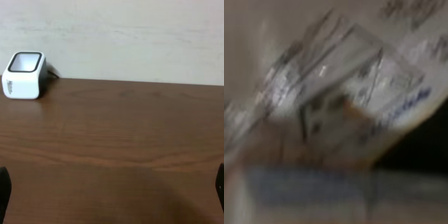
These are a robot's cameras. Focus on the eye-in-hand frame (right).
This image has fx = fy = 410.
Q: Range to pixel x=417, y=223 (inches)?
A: 3.7 inches
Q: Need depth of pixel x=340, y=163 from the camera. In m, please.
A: 0.103 meters
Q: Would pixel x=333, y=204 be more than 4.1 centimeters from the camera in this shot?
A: Yes
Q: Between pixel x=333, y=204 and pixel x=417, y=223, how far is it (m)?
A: 0.020 meters
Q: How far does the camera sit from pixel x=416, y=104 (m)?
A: 0.088 meters
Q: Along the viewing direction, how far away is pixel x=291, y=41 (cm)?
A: 7.8 centimeters
